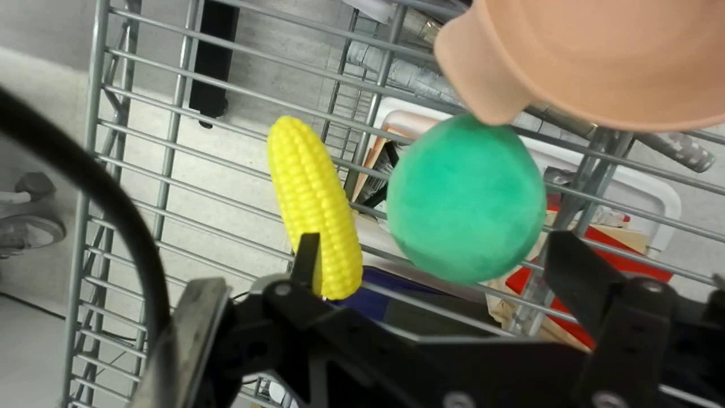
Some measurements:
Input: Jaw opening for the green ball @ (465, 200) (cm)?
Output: Roughly 6.6 cm.
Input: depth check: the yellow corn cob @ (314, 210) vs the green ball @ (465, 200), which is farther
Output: The yellow corn cob.
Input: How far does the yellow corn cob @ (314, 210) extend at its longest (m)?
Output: Roughly 0.094 m.
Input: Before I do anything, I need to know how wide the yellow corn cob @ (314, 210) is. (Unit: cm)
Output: Roughly 3.3 cm.
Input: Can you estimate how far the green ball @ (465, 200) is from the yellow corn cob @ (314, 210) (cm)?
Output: Roughly 7.1 cm.
